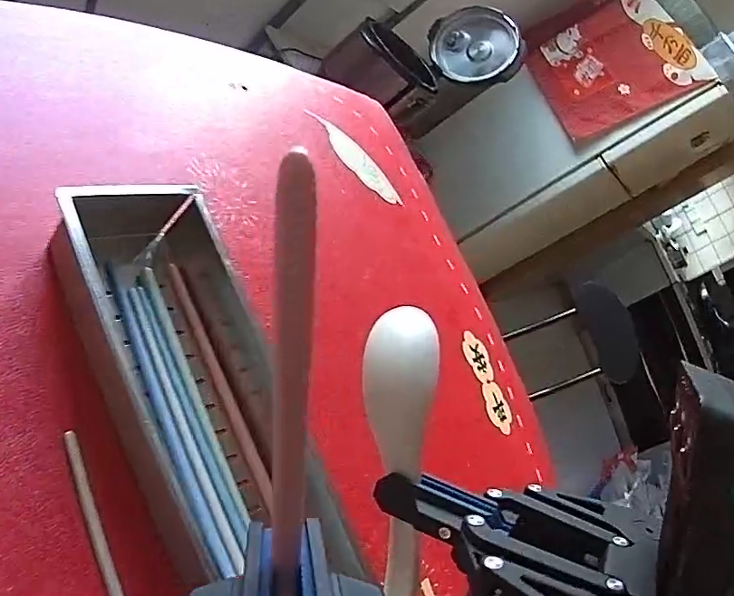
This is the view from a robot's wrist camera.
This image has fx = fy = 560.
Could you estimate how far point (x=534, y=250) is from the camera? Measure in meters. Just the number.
2.259
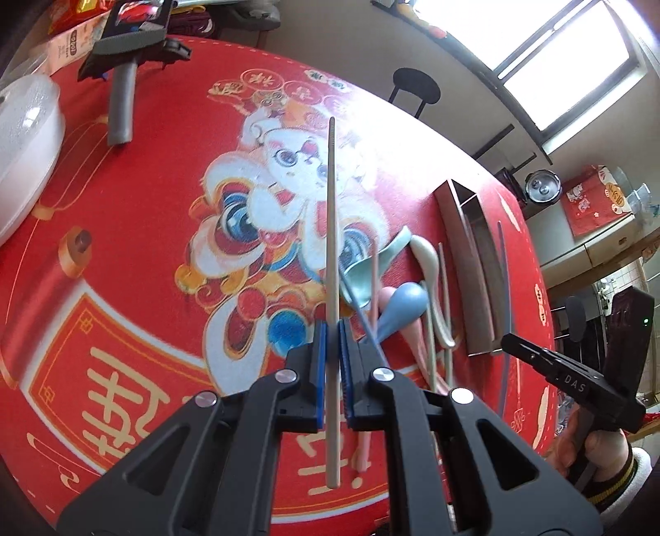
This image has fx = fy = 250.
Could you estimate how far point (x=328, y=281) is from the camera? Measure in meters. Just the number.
0.127
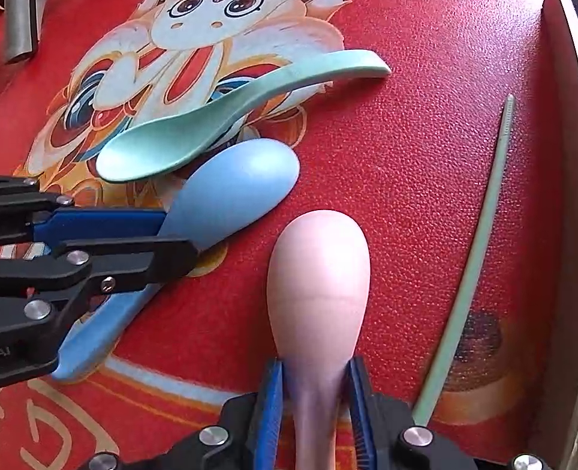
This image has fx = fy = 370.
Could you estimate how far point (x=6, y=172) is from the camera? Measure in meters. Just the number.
0.224
